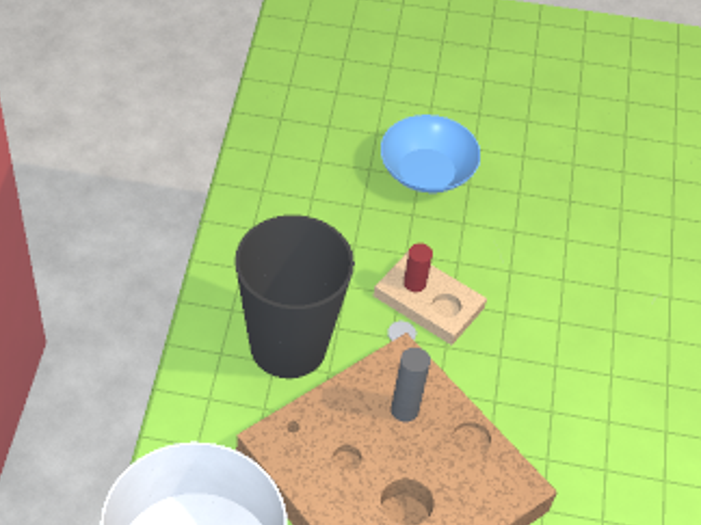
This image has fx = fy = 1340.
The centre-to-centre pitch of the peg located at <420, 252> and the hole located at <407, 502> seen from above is 8.1in.
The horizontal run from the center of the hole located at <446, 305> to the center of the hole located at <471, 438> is 5.1in.
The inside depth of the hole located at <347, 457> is 0.3in.
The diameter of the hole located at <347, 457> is 0.8in.
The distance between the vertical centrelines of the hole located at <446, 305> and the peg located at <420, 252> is 1.3in.
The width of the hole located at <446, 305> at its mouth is 0.9in.
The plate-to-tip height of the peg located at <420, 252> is 1.5in.
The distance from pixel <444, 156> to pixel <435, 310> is 6.4in.
